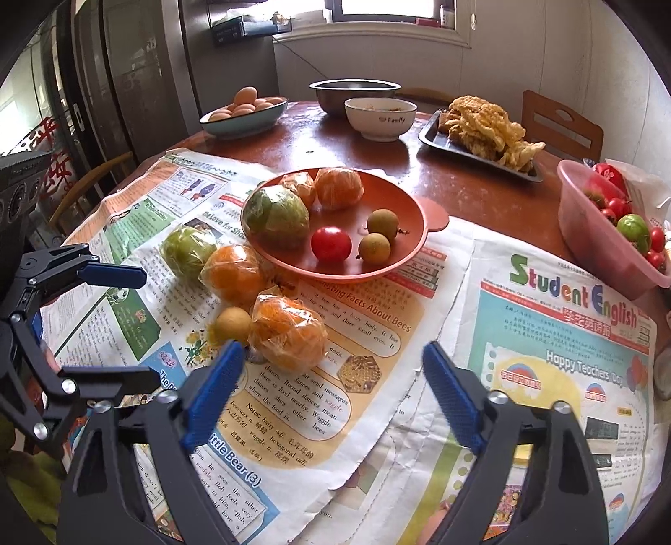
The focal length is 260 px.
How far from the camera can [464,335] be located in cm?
14.8

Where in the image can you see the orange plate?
(402, 255)

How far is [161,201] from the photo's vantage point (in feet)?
0.94

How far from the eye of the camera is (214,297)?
0.18 metres

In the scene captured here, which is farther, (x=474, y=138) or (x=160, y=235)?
(x=474, y=138)

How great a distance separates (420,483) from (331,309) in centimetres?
12.1

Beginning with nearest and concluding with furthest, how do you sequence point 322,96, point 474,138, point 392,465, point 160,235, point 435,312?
point 392,465 < point 435,312 < point 160,235 < point 474,138 < point 322,96

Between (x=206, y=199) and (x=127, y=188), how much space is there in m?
0.25

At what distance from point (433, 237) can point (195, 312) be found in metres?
0.20

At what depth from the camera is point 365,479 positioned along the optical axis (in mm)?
100

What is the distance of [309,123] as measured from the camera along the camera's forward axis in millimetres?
439

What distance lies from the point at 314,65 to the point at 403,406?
4.388 ft

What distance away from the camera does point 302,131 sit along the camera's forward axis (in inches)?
16.06

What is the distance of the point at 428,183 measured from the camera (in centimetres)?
27.0

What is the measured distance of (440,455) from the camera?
0.10 meters

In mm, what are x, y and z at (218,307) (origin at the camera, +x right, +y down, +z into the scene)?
(-82, 22, 173)

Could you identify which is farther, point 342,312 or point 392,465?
point 342,312

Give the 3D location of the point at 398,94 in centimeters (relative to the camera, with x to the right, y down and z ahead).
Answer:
(29.6, -82.3, 91.8)
